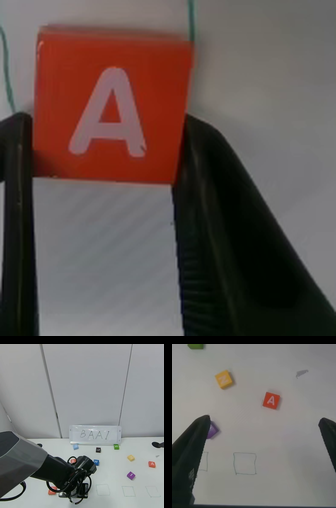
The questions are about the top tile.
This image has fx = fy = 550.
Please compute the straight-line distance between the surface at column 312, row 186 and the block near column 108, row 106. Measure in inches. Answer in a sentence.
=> Going straight from the surface at column 312, row 186 to the block near column 108, row 106 covers 2.5 inches.
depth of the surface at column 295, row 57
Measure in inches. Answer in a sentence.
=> Seen from the camera, the surface at column 295, row 57 lies at a depth of 5.2 inches.
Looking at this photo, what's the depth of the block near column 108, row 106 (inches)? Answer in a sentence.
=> The image puts the block near column 108, row 106 at a depth of 4.3 inches.
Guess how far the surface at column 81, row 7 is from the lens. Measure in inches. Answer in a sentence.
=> The camera sees the surface at column 81, row 7 at a depth of 4.6 inches.
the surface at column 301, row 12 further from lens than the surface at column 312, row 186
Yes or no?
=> no
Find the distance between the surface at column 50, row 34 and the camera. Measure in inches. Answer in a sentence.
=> The surface at column 50, row 34 has a depth from the camera of 4.1 inches.
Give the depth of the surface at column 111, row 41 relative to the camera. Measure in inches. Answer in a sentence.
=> In this image, the depth of the surface at column 111, row 41 is roughly 4.2 inches.
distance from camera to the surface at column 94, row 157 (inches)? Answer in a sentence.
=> The estimated depth of the surface at column 94, row 157 from the camera is 4.5 inches.
